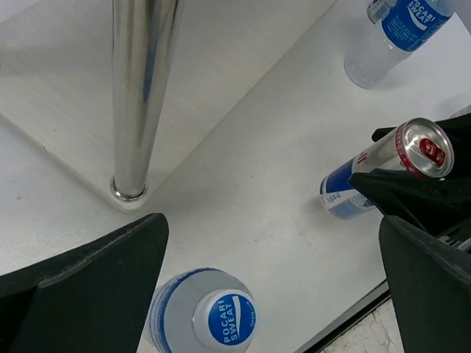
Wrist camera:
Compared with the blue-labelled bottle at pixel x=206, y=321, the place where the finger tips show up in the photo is higher.
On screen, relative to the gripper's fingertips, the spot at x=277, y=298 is lower.
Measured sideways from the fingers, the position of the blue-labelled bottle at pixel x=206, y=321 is 33mm to the left.
